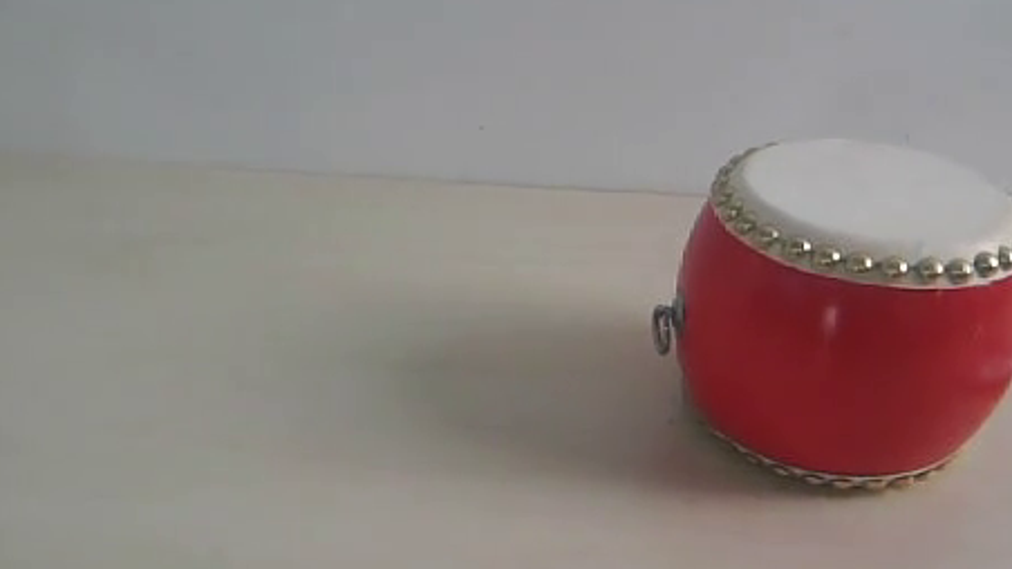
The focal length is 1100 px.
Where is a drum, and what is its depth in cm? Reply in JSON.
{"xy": [854, 310], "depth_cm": 38.3}
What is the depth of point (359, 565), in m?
0.385
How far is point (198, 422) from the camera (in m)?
0.446
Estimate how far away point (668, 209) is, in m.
0.655
